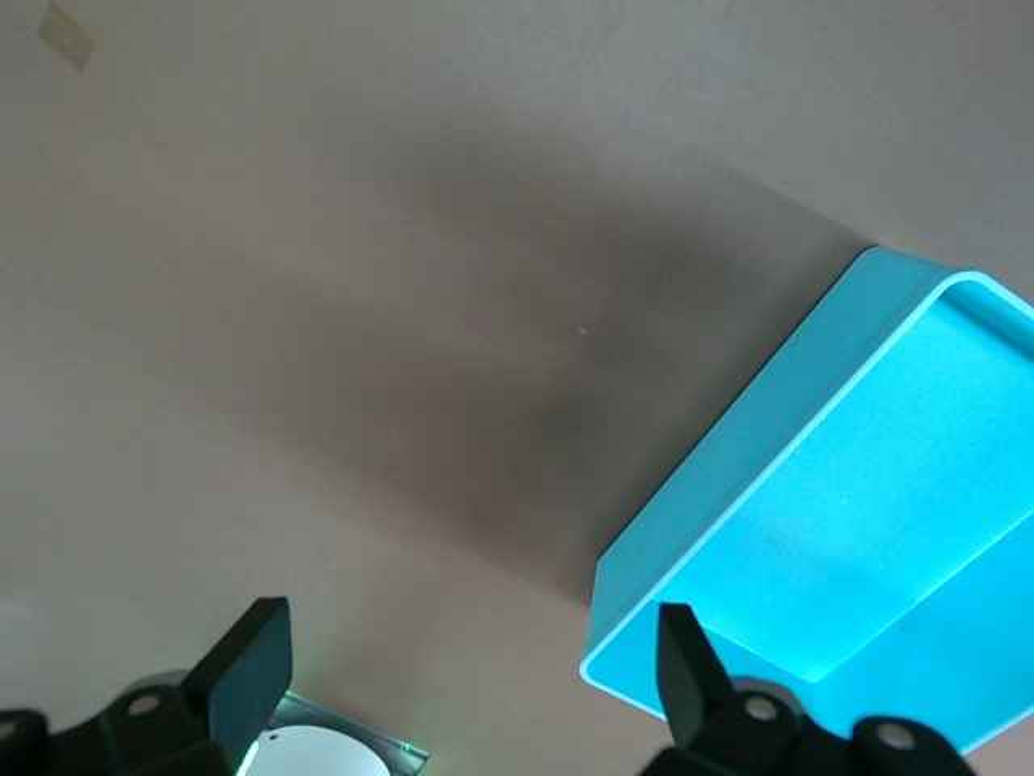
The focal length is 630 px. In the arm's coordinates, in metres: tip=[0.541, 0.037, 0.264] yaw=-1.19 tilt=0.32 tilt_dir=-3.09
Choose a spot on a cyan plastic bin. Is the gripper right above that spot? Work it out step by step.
Cyan plastic bin: pixel (842, 532)
Going straight down, the gripper lands at: (542, 312)
Error right in the picture ≈ 0.219 m
Error up in the picture ≈ -0.161 m
Picture right, in the arm's axes = (cos(yaw), sin(yaw)) = (cos(-1.19), sin(-1.19)) = (0.372, -0.928)
Picture up, in the arm's axes = (-sin(yaw), cos(yaw)) = (0.928, 0.372)
Move = error right × picture right + error up × picture up = 0.219 × (0.372, -0.928) + (-0.161) × (0.928, 0.372) = (-0.068, -0.263) m
Goal = tip + move = (0.541, 0.037) + (-0.068, -0.263) = (0.473, -0.226) m
Distance to move = √((-0.068)² + (-0.263)²) = 0.272 m
Lined up (within 0.02 m)? 0.272 ≥ 0.02, so no
